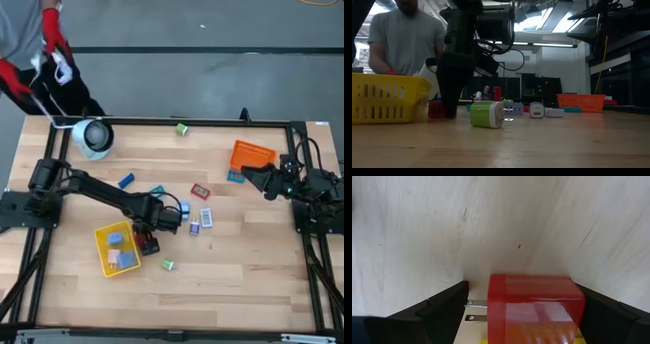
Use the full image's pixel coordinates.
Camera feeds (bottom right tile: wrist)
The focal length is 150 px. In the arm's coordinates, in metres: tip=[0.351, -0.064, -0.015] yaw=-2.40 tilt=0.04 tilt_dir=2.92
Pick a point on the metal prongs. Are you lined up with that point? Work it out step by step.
Metal prongs: pixel (478, 318)
Going straight down, the gripper lands at: (516, 287)
Gap right in the picture ≈ -0.028 m
Gap up in the picture ≈ -0.022 m
Picture right, in the arm's axes = (cos(yaw), sin(yaw)) = (cos(-2.40), sin(-2.40)) = (-0.737, -0.675)
Picture up, in the arm's axes = (-sin(yaw), cos(yaw)) = (0.675, -0.737)
Move = gap right × picture right + gap up × picture up = -0.028 × (-0.737, -0.675) + (-0.022) × (0.675, -0.737) = (0.006, 0.035) m
Target = tip + move = (0.351, -0.064) + (0.006, 0.035) = (0.357, -0.029) m
Length of the move = √(0.006² + 0.035²) = 0.036 m
Lined up (within 0.02 m)? 0.036 ≥ 0.02, so no
